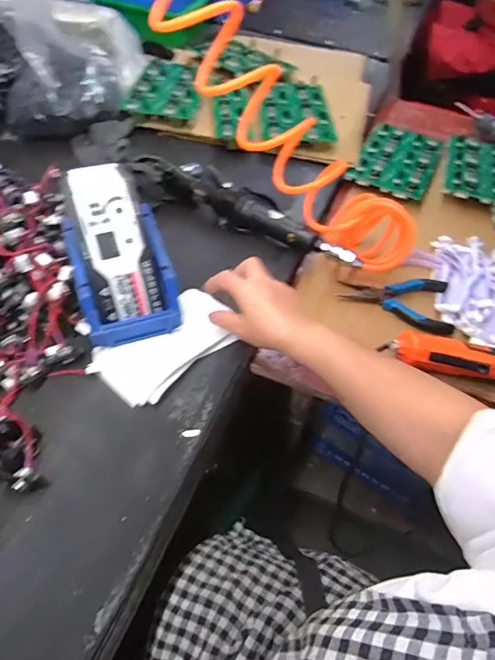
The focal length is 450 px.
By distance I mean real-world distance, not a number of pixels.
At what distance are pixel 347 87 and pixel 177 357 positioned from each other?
75.8 cm

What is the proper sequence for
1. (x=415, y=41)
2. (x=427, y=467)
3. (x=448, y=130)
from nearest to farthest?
(x=427, y=467)
(x=448, y=130)
(x=415, y=41)

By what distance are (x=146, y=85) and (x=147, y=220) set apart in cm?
45.8

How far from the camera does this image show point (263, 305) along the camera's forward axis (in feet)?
1.492

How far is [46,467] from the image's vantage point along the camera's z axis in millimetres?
418

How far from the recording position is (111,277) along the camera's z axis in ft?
1.634

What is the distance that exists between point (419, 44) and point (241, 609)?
1929mm

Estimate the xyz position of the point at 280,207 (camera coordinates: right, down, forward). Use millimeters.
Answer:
(50, -187, 688)

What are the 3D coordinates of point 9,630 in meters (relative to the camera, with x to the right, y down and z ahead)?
(-0.181, 0.229, 0.345)

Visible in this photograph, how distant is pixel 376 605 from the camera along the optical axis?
290 mm

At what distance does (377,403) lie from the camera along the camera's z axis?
420 mm

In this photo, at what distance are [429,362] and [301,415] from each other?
1.164 feet

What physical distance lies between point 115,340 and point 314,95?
64.5cm

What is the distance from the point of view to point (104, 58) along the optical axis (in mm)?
842

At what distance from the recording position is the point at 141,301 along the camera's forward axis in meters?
0.515

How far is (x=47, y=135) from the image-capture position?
2.482 ft

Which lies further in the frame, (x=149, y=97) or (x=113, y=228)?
(x=149, y=97)

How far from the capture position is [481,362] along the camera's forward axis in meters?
0.511

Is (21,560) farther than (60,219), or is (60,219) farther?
(60,219)

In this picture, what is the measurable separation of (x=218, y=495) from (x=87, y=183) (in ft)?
2.784

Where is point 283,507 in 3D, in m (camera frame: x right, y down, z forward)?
(0.091, 0.446, 1.133)

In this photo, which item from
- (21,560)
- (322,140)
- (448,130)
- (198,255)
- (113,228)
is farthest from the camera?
(448,130)

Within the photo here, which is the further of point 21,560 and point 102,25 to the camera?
point 102,25
